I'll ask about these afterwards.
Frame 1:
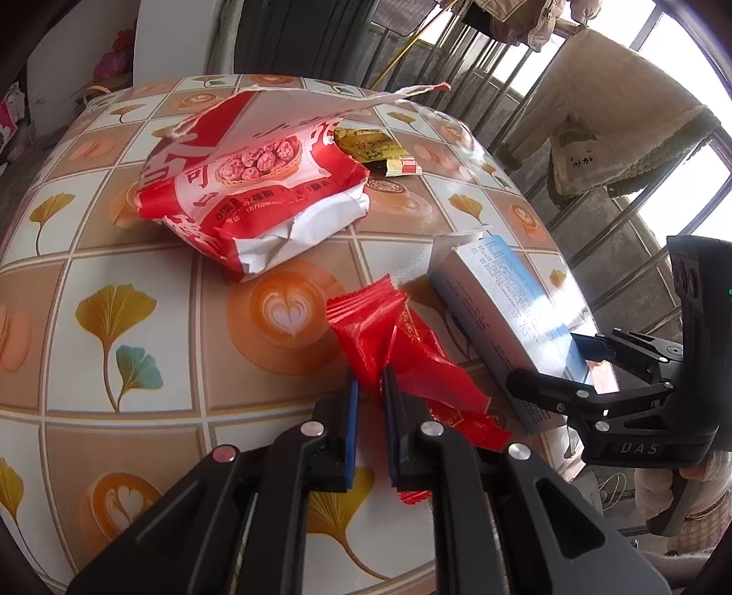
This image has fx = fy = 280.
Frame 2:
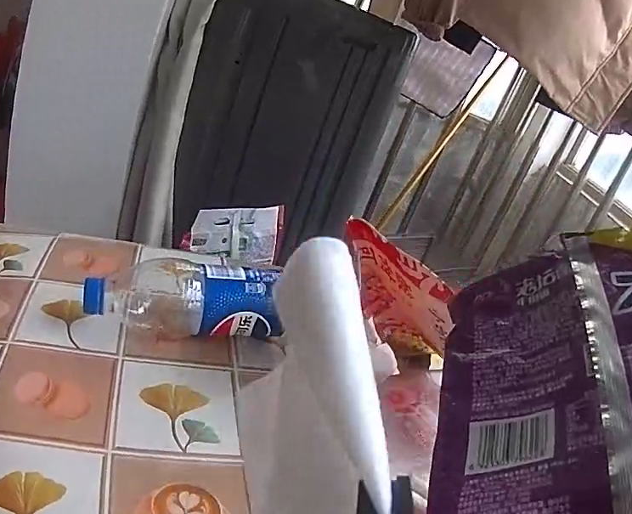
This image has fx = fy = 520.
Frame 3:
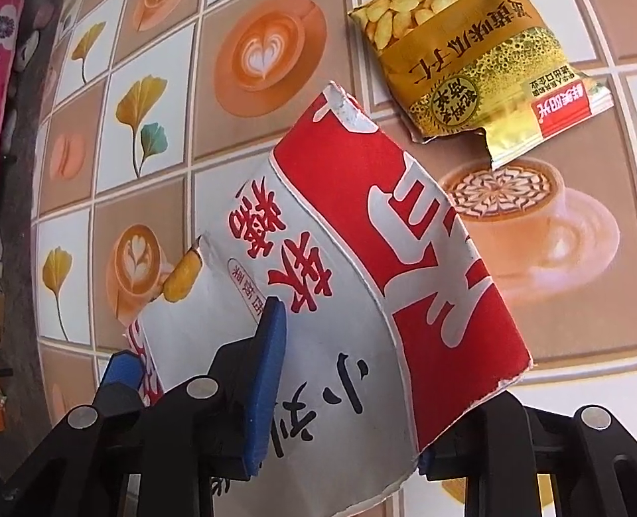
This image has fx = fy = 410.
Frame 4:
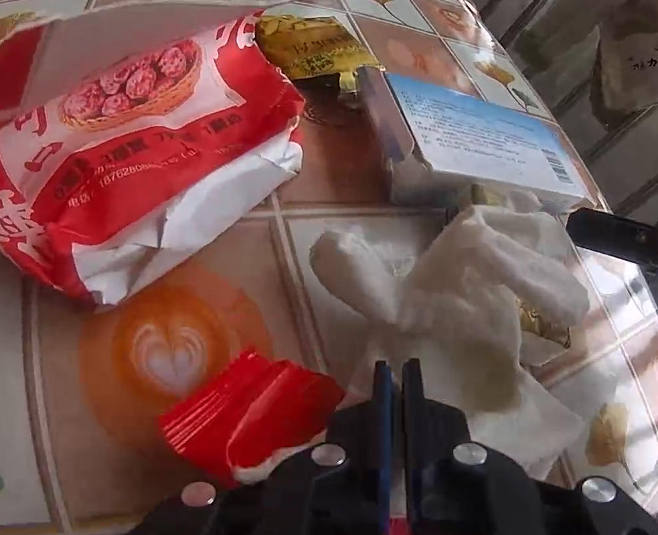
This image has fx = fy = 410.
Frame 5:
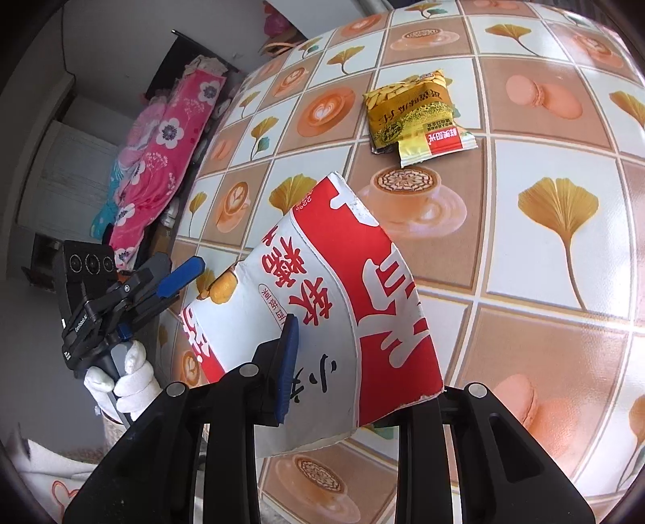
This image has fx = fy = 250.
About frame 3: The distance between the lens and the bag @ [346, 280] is 104 mm.
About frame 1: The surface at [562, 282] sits 263 mm from the camera.
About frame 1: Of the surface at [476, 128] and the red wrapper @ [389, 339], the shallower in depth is the red wrapper @ [389, 339].
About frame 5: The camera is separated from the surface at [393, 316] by 89 mm.
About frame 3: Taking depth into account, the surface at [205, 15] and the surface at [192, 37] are 18 mm apart.
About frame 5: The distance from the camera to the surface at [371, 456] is 141 mm.
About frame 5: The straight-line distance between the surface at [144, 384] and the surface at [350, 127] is 351 mm.
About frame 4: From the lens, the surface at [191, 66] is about 162 mm away.
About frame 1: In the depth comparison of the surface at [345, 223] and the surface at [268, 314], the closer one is the surface at [268, 314].
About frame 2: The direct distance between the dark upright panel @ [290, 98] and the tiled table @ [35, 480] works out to 979 mm.
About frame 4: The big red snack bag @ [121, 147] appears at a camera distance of 135 mm.
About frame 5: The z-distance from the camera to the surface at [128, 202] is 1382 mm.
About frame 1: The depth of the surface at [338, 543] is 90 mm.
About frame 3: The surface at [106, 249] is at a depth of 274 mm.
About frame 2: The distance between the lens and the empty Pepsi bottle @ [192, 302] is 421 mm.
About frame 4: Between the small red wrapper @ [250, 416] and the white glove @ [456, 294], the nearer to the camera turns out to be the small red wrapper.
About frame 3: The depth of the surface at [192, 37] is 246 mm.
